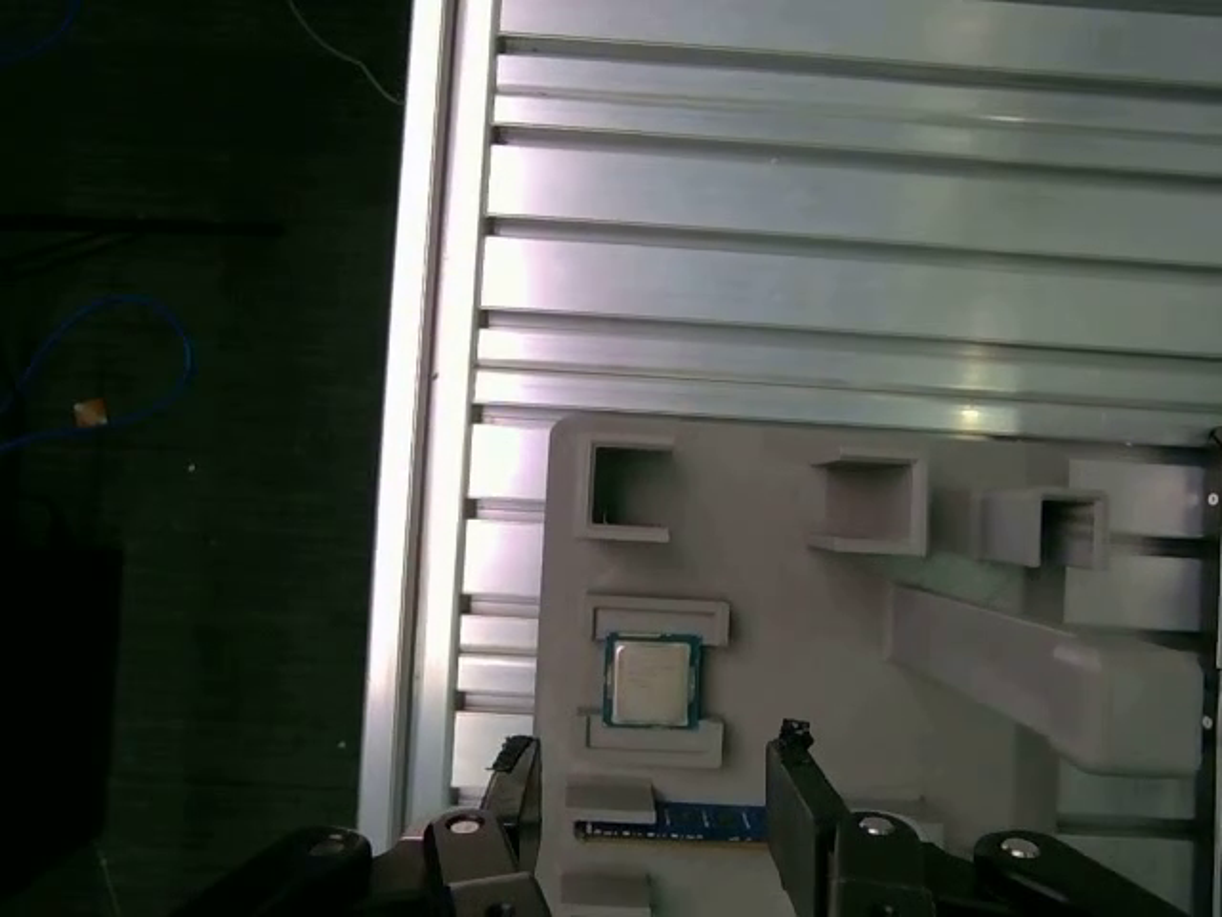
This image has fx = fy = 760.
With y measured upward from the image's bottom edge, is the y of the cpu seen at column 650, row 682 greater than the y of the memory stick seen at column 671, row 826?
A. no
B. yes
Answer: B.
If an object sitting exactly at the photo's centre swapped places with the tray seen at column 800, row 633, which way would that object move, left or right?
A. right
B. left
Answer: A.
